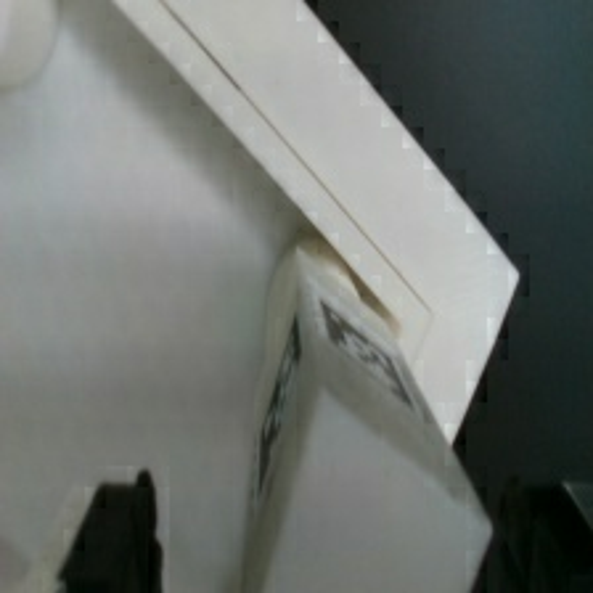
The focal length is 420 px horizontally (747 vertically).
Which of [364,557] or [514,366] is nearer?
[364,557]

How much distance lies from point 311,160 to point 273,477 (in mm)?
63

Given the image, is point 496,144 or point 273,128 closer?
point 273,128

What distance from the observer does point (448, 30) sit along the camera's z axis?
5.86 inches

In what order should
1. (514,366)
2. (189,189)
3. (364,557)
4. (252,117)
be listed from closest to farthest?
(364,557)
(252,117)
(189,189)
(514,366)

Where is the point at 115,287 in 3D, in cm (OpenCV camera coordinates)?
(-6.7, -0.1, 15.2)

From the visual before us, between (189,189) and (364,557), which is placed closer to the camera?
(364,557)

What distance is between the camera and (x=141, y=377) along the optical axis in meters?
0.16

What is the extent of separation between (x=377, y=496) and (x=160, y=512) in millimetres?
124

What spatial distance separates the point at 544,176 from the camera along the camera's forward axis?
15.9cm

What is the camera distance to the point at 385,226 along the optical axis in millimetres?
128

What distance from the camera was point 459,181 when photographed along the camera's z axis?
15.7 centimetres

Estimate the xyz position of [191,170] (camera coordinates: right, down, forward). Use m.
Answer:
(-0.039, -0.024, 0.148)

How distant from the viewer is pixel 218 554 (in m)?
0.17

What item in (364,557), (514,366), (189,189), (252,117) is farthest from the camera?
(514,366)

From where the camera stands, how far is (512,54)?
152mm

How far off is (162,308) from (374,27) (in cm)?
9.5

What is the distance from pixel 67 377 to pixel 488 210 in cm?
16.1

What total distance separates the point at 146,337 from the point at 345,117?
0.09 meters

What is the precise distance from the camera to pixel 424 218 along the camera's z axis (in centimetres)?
12.9

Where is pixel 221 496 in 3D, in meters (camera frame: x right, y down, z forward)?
(-0.032, 0.046, 0.166)

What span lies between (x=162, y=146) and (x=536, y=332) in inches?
5.87

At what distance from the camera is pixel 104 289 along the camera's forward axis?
15.1 cm
